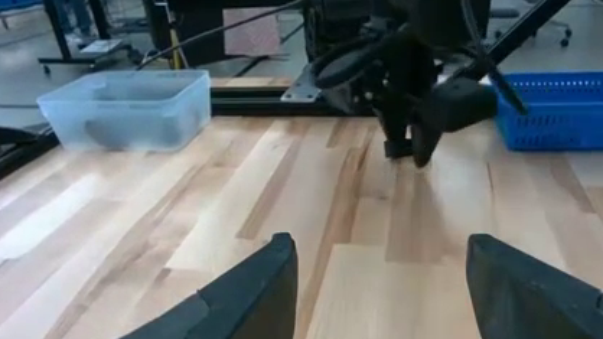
Input: Find the depth of pixel [2, 182].
Output: ~55.1 centimeters.
Input: Can you tell how far pixel [163, 28] is from the camera?
Output: ~111.1 centimeters.
Input: Checking: how far is pixel [163, 28] from pixel [427, 263]?
Output: ~95.4 centimeters.
Input: how far away is pixel [583, 279] from the camera in this shot
Output: ~31.4 centimeters.
Input: How far do you reckon pixel [583, 279] is from pixel [2, 182]?
Output: ~58.8 centimeters.
Input: How far is pixel [427, 263] from where the picture was taken?
Output: ~35.0 centimeters.
Input: Pixel [72, 107] and pixel [570, 179]: which is further from the camera?
Output: Pixel [72, 107].
